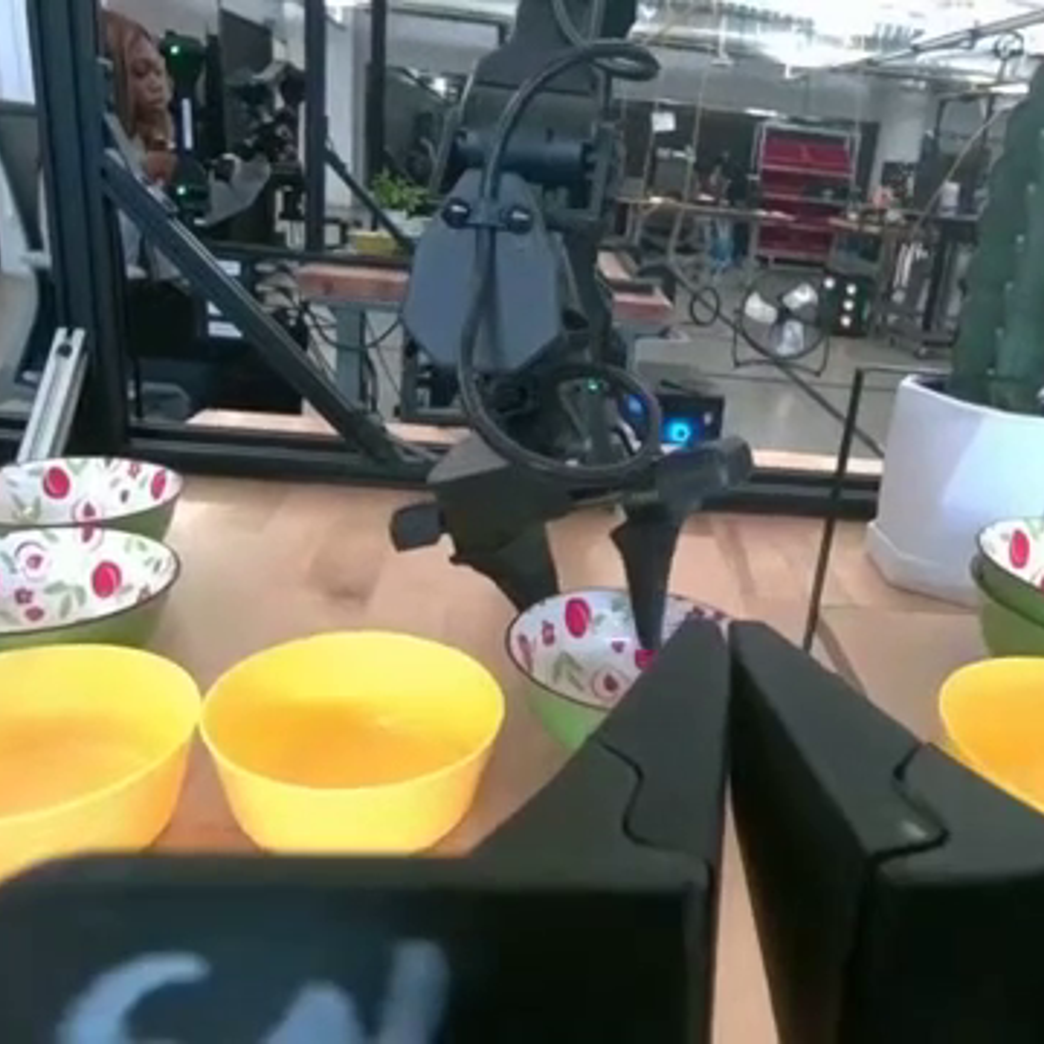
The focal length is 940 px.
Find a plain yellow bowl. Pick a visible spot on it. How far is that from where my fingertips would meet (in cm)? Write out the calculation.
Where the fingertips would meet: at (720, 679), depth ≈ 10.9 cm
Plain yellow bowl: at (355, 714), depth ≈ 45.6 cm
Forward = object depth − fingertip depth = 45.6 − 10.9 = 34.7 cm
Right of the fingertips ≈ -14.4 cm
Down from the fingertips ≈ 7.7 cm
Straight-line distance = √(forward² + right² + down²) = √(34.7² + (-14.4)² + 7.7²) = 38.4 cm
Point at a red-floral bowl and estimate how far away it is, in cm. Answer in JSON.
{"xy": [27, 590], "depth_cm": 51.1}
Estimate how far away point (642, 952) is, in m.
0.035
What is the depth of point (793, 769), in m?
0.075
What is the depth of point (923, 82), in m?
4.738
